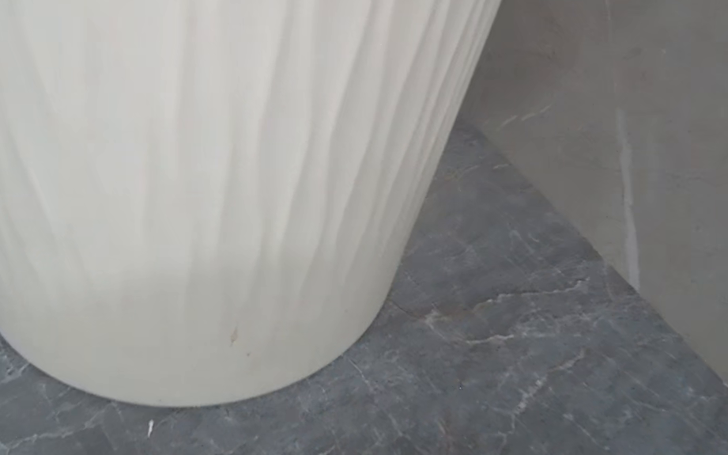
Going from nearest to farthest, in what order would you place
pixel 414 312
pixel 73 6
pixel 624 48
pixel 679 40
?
pixel 73 6 → pixel 414 312 → pixel 679 40 → pixel 624 48

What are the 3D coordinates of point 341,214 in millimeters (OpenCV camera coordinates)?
(-9, -4, 165)

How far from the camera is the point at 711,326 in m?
0.345

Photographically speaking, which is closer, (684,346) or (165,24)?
(165,24)

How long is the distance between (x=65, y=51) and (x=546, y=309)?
25.0 cm

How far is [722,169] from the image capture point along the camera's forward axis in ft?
1.098

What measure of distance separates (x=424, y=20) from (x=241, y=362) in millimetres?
126

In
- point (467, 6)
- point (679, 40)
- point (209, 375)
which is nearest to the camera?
point (467, 6)

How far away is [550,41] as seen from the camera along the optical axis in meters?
0.429

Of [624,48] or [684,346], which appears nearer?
[684,346]

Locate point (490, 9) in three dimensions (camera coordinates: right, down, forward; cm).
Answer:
(3.5, -6.0, 16.6)

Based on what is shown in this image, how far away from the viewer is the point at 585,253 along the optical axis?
33.0 centimetres

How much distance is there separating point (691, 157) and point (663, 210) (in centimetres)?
3.4

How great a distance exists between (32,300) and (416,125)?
0.138 metres

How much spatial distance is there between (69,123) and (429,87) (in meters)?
0.097

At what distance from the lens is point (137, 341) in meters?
0.173

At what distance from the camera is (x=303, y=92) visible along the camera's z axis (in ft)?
0.421

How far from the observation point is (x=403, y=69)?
0.467 ft

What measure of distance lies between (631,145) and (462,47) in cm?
26.3

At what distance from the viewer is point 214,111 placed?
12.2 cm

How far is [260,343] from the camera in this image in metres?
0.190

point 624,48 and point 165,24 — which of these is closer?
point 165,24

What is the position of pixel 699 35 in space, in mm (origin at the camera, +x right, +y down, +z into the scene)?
(183, -101, 337)
